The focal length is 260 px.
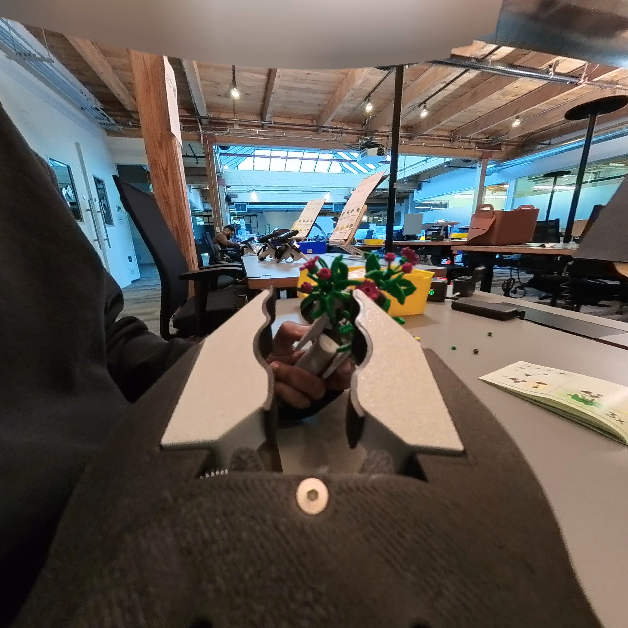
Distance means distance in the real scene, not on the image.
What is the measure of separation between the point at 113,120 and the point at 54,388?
253.86 inches

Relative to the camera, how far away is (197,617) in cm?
3.7

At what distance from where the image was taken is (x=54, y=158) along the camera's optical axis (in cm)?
349.1

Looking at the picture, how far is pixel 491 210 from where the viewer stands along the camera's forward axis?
6.902 feet

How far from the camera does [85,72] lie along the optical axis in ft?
12.363

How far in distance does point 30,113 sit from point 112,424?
507.5 cm

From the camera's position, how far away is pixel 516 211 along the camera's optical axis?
2079mm

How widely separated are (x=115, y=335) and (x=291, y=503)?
0.363m

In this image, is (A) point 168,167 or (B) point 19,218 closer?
(B) point 19,218

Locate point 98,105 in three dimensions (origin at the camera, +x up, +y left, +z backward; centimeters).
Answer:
(330.5, 340.9, -417.0)

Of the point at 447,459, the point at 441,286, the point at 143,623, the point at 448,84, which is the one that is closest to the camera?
the point at 143,623

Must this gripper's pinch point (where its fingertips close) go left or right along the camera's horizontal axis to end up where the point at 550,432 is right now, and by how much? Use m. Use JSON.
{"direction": "right", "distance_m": 0.233}

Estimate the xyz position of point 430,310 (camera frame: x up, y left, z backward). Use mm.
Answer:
(10, -304, -686)

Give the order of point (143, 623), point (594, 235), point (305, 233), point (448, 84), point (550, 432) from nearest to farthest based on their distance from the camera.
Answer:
point (143, 623) → point (550, 432) → point (594, 235) → point (305, 233) → point (448, 84)

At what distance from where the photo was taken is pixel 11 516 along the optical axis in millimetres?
94

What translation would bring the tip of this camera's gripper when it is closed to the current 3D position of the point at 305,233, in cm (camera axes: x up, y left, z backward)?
(76.7, 7.8, -240.0)

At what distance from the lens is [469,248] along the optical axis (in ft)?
7.098

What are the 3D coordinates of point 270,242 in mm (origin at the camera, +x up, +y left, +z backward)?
(417, 258, -1545)

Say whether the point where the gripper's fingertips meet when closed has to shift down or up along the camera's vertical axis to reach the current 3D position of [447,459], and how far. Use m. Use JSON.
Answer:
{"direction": "down", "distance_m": 0.047}

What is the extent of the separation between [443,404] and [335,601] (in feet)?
0.164

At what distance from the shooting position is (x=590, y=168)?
492.2 cm

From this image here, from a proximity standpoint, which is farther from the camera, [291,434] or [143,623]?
[291,434]

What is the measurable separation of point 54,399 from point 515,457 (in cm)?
22.8

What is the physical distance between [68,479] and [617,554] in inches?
11.91

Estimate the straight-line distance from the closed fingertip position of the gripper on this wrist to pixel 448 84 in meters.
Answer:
6.368

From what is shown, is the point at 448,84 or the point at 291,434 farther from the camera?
the point at 448,84

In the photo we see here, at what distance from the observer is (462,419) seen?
6.8 cm
